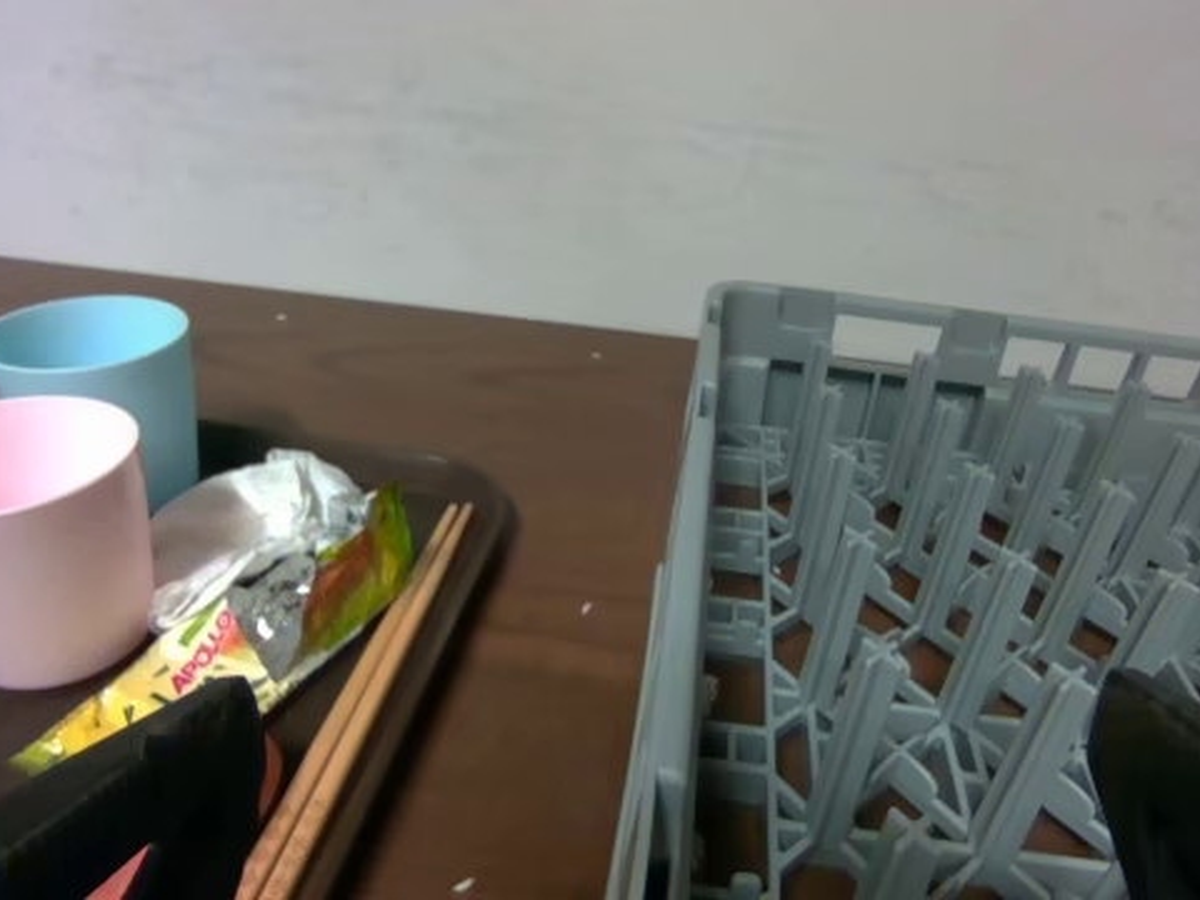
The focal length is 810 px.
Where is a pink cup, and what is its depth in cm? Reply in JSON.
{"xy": [68, 541], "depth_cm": 24.6}
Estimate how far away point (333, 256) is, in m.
0.600
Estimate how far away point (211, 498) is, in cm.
34.2
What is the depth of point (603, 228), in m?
0.577
